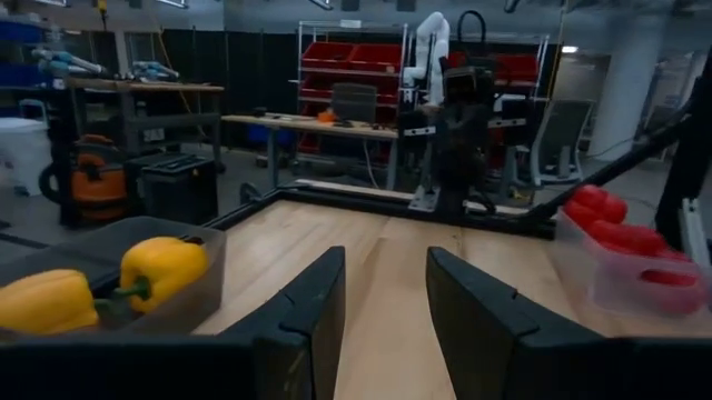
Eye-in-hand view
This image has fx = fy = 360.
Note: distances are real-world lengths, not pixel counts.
| spatial distance pixel column 215, row 46 to pixel column 37, row 292 | 4.44m. |
| pixel column 227, row 269 observed depth | 0.51m. |
| nearer item, pixel column 661, row 98 vs pixel column 37, row 292 | Pixel column 37, row 292. |
